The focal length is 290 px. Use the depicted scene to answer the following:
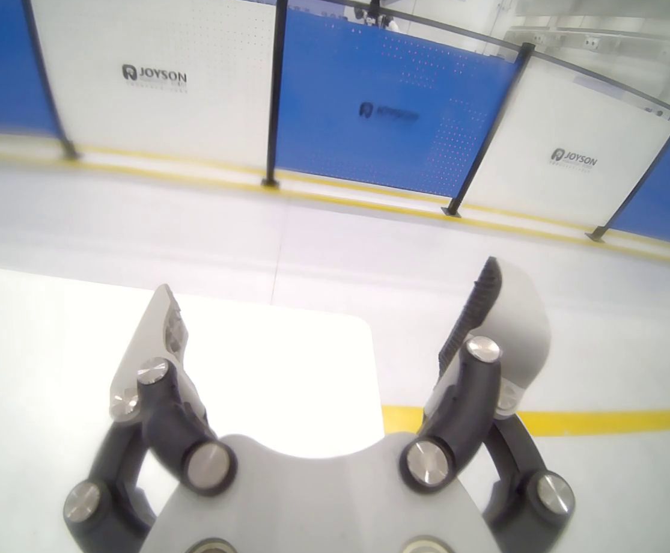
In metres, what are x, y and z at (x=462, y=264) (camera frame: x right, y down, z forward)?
(0.783, -0.078, 1.770)

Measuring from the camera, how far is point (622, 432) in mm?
1094

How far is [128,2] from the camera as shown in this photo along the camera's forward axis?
1.356 m

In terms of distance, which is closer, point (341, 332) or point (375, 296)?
point (341, 332)

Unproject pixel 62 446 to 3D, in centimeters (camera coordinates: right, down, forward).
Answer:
(-29.1, 18.3, 28.5)

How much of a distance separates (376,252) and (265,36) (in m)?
1.379

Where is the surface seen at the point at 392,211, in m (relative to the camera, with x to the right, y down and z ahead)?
(0.411, -0.470, 2.062)

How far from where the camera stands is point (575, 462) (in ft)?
3.222

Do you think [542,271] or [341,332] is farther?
[542,271]

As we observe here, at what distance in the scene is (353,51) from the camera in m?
1.603

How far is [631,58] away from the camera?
6.650 ft

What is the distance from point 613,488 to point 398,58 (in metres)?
2.236

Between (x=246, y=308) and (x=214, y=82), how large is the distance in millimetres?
1807

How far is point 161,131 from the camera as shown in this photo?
182.2cm

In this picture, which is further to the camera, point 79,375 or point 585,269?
point 585,269

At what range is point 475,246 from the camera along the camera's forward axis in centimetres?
194.2

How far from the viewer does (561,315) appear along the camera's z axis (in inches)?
62.32

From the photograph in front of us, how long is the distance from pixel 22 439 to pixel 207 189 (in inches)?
70.64

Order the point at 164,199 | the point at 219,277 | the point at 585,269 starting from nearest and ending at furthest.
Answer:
the point at 219,277 → the point at 164,199 → the point at 585,269

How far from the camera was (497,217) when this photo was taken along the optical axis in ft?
7.610

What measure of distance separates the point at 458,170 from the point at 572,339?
132.6 centimetres

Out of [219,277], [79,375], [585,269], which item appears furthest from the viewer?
[585,269]

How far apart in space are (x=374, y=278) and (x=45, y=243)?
1.629 meters
